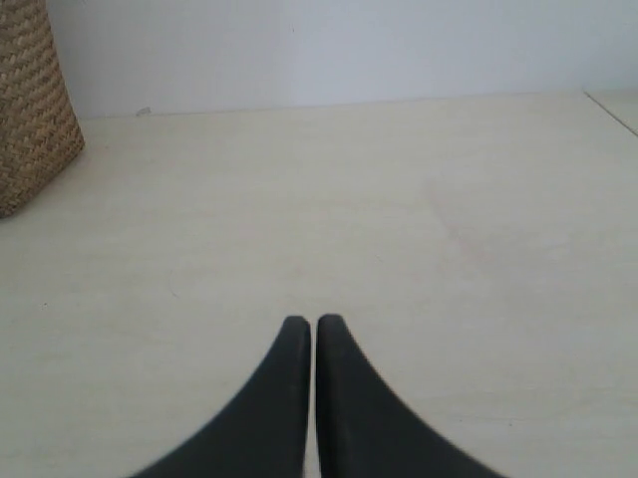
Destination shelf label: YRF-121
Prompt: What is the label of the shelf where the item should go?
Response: YRF-121

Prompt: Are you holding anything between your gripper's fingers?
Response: No, nothing.

Prompt: Camera-to-surface at (181, 286) range, in centimeters?
Response: roughly 38 centimetres

Prompt: Which has the larger distance to the camera, the surface at (231, 348) or the basket at (30, 110)?
Response: the basket at (30, 110)

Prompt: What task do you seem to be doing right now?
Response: No particular task is clear; the gripper is just over a mostly bare, pale surface.

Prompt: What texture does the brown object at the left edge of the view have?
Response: It has a woven, wicker-like texture.

